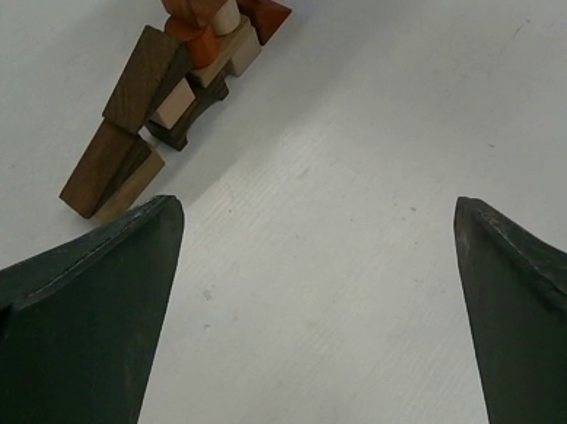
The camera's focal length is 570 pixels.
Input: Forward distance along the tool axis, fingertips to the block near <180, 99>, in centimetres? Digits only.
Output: 18.3
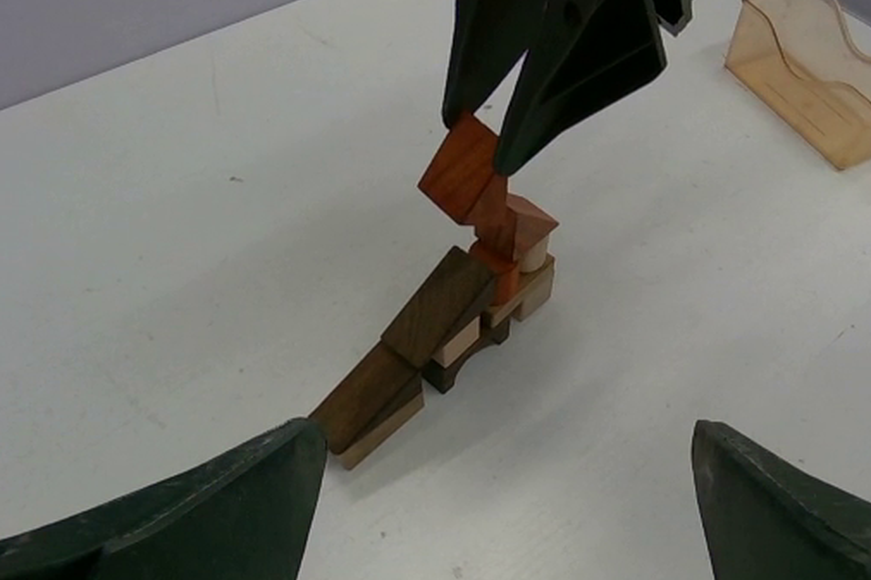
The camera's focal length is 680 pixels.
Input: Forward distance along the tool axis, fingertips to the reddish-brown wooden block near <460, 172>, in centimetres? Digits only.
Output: 16.8
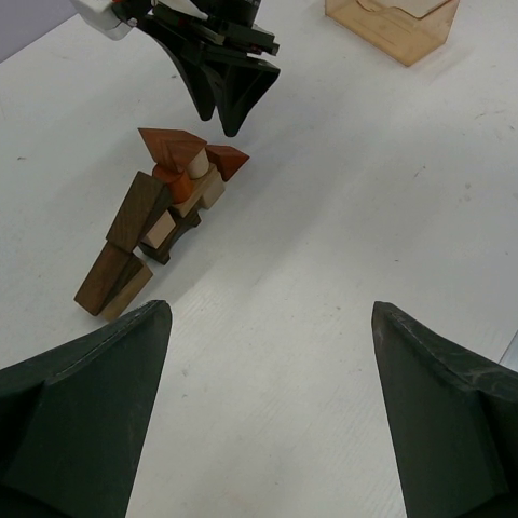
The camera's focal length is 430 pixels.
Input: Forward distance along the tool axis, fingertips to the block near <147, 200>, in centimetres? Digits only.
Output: 17.9
